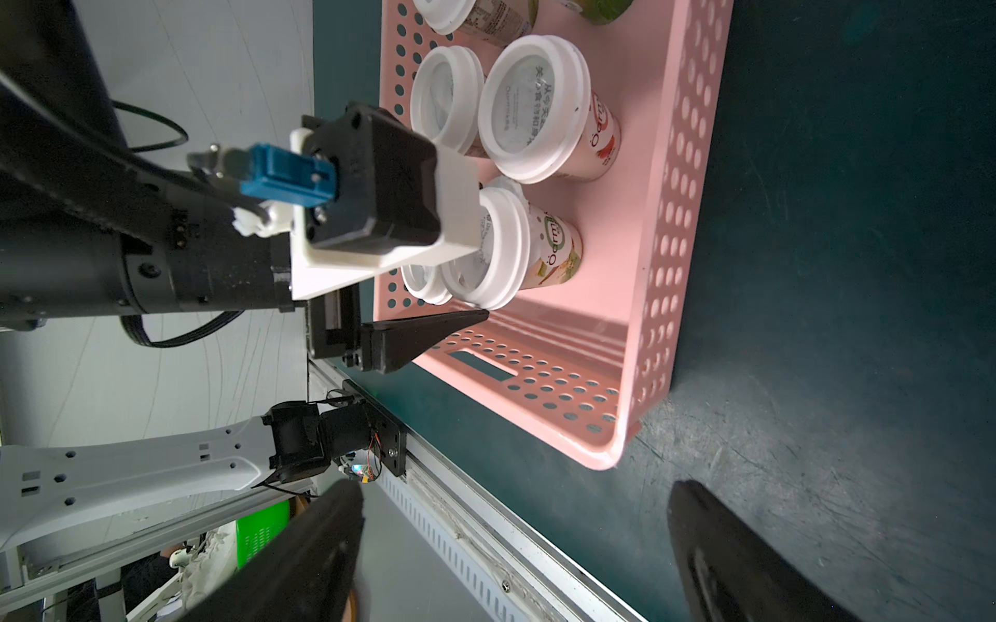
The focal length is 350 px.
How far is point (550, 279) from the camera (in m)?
0.24
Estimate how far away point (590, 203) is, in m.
0.26
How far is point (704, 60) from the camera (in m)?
0.16
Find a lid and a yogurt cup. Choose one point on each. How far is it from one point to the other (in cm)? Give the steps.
Lid: pixel (482, 277), depth ≈ 20.9 cm
Yogurt cup: pixel (548, 128), depth ≈ 18.4 cm
Gap in the image plane ≈ 8.0 cm
Depth gap = 20.9 - 18.4 = 2.5 cm
Distance = √(gap in the image plane² + depth gap²) = √(8.0² + 2.5²) = 8.4 cm
